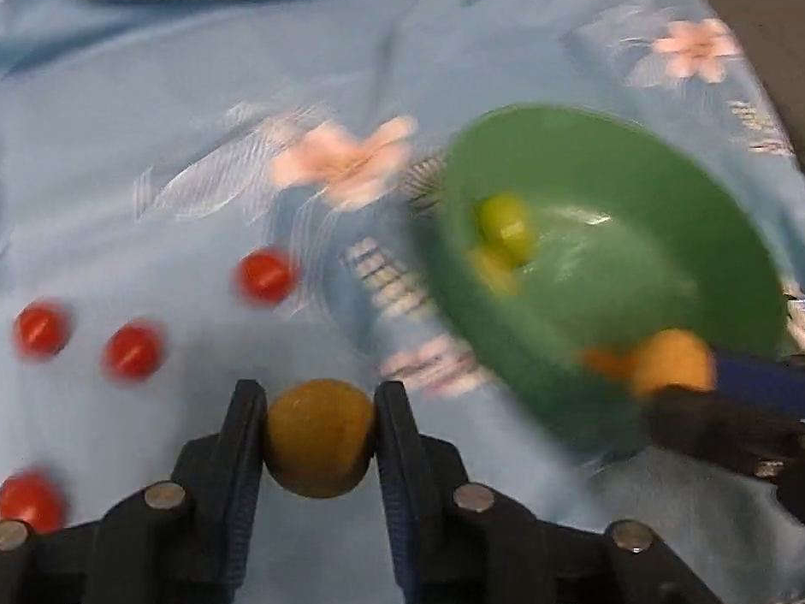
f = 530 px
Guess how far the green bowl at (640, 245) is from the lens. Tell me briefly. The distance from the camera to the green bowl at (640, 245) is 30 centimetres.
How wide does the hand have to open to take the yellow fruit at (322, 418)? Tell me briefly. The real-world width of the yellow fruit at (322, 418) is close to 2 centimetres.
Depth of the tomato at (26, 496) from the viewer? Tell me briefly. The distance between the lens and the tomato at (26, 496) is 17 centimetres.
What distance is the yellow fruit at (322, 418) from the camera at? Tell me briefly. The distance from the camera to the yellow fruit at (322, 418) is 11 centimetres.
